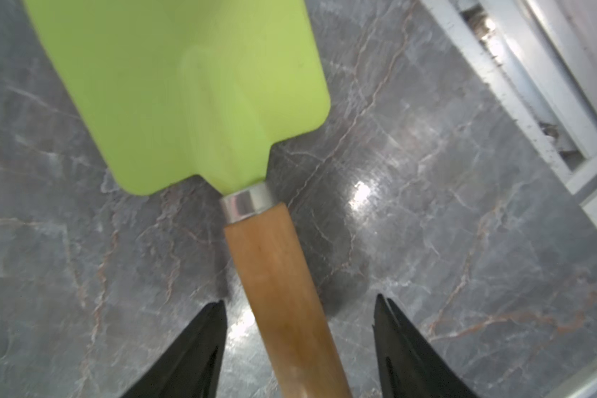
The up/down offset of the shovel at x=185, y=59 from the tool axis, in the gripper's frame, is 8.7cm up.
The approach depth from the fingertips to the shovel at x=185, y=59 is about 1.9cm.
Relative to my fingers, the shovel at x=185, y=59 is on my left.
